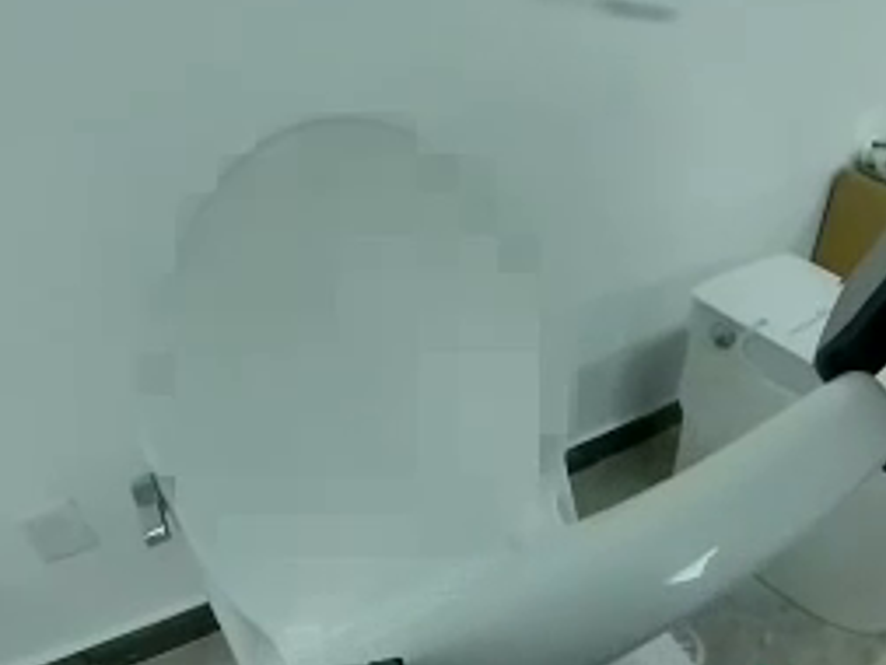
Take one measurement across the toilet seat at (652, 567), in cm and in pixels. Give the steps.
True span ~ 2.8 cm
Opposite edges: (620, 509), (679, 616)
Span in the image = sqrt((679 - 620)**2 + (616 - 509)**2) = 122 px
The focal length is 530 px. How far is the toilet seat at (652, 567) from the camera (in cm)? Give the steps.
Depth = focal length * true span / span in the image = 530 * 2.8 / 122 = 12.2 cm
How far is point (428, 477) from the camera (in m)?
0.470
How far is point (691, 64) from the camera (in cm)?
77.1
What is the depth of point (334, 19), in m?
0.504
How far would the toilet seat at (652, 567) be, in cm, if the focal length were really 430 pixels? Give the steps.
Depth = focal length * true span / span in the image = 430 * 2.8 / 122 = 9.9 cm
